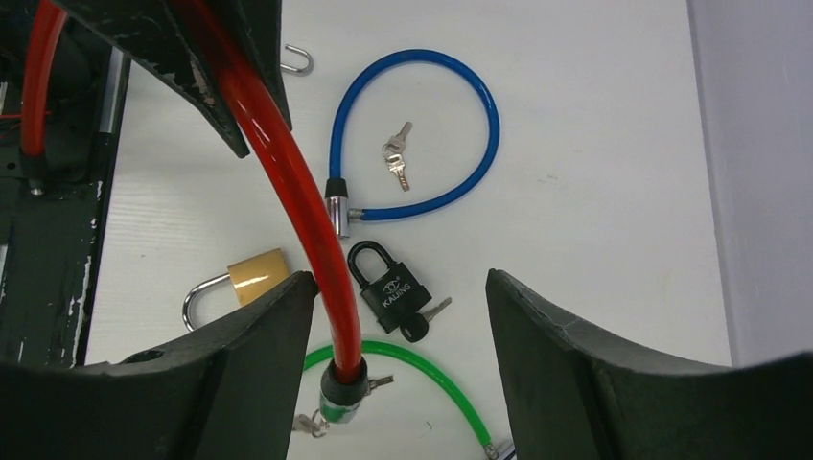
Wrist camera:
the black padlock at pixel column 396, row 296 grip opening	2.0 inches
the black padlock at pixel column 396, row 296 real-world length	3.5 inches
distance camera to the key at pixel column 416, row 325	16.4 inches
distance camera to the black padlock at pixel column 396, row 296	15.6 inches
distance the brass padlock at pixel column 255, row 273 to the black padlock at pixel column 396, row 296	5.2 inches
